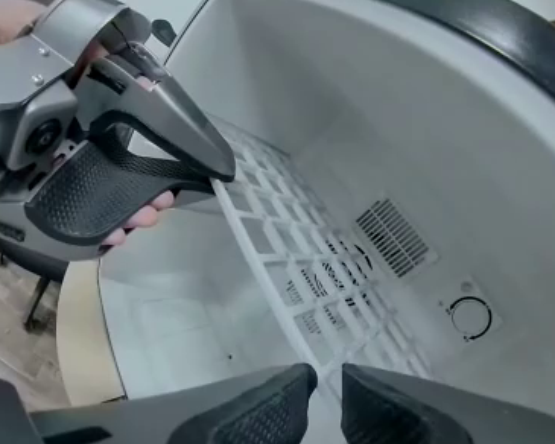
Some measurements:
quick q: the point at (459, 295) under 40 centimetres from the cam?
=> yep
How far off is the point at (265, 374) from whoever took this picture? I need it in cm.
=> about 9.1 centimetres
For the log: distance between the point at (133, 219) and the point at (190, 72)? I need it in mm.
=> about 142 millimetres
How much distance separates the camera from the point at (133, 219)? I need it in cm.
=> about 13.7 centimetres
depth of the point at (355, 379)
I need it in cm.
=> about 8.2 centimetres
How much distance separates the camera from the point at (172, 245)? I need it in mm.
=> about 356 millimetres
